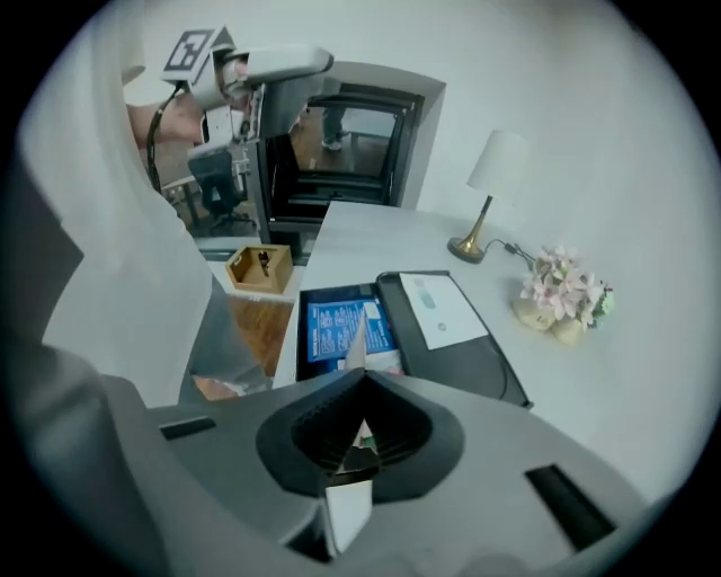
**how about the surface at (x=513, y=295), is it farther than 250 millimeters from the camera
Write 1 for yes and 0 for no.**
1

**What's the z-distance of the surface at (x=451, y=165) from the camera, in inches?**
About 25.1 inches.

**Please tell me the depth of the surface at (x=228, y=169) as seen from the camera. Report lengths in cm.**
About 131.4 centimeters.

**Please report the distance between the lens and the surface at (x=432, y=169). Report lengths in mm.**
About 658 millimeters.

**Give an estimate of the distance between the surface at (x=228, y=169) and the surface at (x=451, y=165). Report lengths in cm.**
About 208.0 centimeters.

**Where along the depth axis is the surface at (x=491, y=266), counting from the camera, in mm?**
About 488 millimeters.

